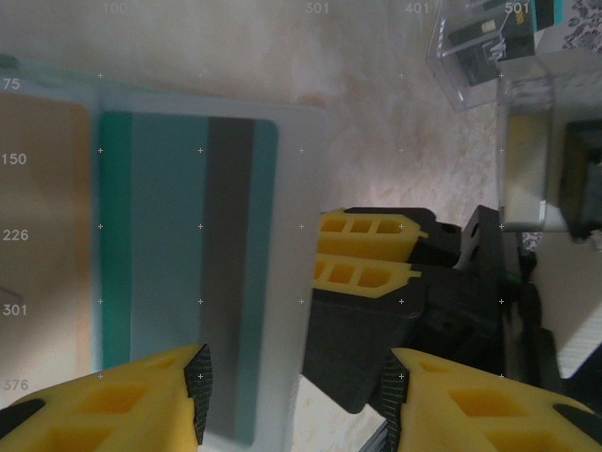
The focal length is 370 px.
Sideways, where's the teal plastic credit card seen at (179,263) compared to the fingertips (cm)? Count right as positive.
-3.3

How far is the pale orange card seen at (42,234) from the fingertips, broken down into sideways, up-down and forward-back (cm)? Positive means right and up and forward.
[-6.5, 3.0, 1.4]

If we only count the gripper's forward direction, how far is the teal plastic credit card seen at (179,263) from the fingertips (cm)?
1.8

